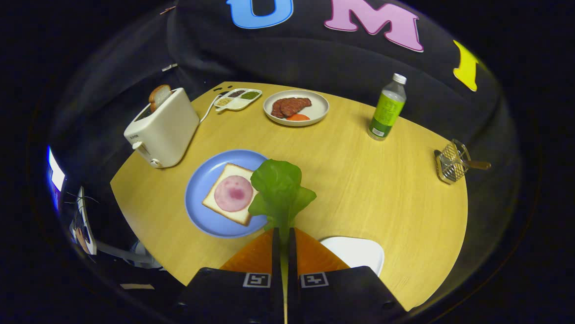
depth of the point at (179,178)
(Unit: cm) The point at (179,178) sits about 34.5 cm away.
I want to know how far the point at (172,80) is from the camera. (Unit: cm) It's roughly 72.5 cm from the lens.
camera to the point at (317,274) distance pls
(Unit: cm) That's 6.4 cm.
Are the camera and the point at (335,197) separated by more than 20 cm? yes
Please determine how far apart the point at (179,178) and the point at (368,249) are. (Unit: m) My estimate is 0.456 m.
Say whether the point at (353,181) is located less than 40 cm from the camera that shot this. yes
